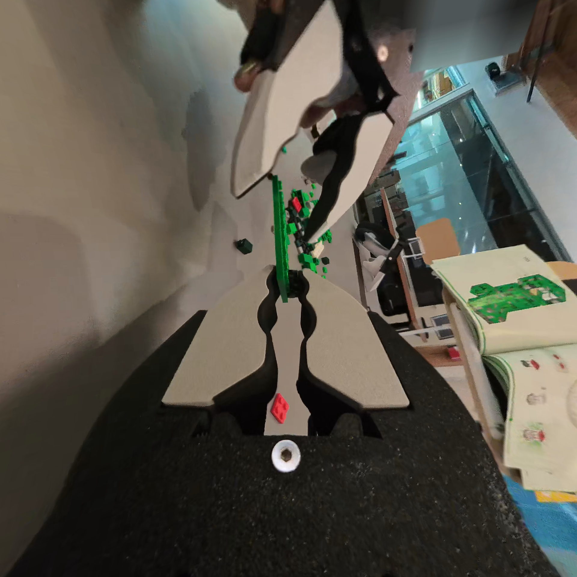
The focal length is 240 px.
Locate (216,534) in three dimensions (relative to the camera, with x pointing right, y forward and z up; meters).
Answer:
(-0.012, 0.040, -0.040)

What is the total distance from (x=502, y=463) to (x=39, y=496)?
0.499 m

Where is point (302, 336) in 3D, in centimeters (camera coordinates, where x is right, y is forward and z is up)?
(1.4, 25.6, -5.0)

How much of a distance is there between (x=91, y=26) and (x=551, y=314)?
61.3 centimetres

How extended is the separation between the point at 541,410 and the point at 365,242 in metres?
0.423

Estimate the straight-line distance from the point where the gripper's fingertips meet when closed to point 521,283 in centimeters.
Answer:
48.8

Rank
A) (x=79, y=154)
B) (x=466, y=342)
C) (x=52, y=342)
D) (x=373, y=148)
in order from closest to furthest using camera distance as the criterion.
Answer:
(x=52, y=342), (x=79, y=154), (x=373, y=148), (x=466, y=342)

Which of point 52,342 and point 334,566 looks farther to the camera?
point 52,342

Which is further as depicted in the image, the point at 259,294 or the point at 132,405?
the point at 259,294

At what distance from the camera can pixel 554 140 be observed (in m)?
3.401

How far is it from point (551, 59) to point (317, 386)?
21.420 ft

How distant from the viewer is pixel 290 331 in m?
0.238

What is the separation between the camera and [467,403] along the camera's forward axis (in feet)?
9.733

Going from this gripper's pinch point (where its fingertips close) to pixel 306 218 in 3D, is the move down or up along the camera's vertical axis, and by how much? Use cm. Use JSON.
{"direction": "up", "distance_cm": 8.8}

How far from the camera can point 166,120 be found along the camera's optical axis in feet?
0.538

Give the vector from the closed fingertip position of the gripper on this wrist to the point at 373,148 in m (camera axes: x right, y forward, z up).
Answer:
(0.055, 0.013, 0.081)

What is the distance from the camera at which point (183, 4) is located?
211 millimetres

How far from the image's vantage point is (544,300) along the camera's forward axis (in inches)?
15.59

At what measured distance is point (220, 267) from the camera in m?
0.175

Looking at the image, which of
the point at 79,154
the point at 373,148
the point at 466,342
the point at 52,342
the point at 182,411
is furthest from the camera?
the point at 466,342

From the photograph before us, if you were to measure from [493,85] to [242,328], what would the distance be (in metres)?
6.477

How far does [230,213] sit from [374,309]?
0.499m

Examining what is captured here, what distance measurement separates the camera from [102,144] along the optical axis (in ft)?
0.405

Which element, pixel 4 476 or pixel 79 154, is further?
pixel 79 154

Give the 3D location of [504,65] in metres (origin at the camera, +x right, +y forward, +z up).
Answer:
(3.621, 4.054, 3.736)

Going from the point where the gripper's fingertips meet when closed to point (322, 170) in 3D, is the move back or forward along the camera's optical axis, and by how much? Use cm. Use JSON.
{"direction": "forward", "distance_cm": 4.1}

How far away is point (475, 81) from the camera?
4406 mm
